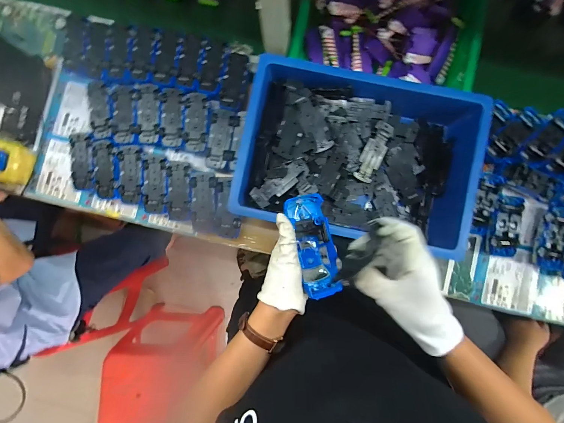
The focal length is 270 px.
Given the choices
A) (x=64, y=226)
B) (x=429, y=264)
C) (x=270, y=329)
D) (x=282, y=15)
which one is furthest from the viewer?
(x=64, y=226)

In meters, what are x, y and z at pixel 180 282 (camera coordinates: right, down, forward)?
(-0.509, 0.359, 1.341)

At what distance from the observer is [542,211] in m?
0.57

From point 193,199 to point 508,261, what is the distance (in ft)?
2.32

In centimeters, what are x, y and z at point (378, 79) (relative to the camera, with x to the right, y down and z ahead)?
(19.7, -26.9, 54.3)

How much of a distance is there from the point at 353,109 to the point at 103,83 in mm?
560

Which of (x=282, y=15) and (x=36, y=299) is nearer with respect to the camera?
(x=282, y=15)

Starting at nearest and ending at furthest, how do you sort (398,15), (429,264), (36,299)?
(429,264) < (398,15) < (36,299)

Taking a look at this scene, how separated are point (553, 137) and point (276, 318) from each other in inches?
26.57

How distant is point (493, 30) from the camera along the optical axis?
0.69 meters

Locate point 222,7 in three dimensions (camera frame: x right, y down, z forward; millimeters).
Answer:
(-145, -499, 653)

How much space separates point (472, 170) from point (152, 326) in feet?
4.58

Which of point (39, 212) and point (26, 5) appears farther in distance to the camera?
point (39, 212)

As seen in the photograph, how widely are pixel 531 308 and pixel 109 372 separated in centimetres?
123.9

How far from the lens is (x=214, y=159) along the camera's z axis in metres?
0.58

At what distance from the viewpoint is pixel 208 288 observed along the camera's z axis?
4.379 ft

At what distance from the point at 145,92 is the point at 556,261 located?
3.146 feet

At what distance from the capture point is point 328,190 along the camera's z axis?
21.87 inches

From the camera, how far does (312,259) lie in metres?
0.38

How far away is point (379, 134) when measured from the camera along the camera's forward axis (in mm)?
559

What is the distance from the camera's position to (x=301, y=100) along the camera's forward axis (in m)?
0.53

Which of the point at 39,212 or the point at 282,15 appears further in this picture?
the point at 39,212

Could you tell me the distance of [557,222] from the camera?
55.9cm
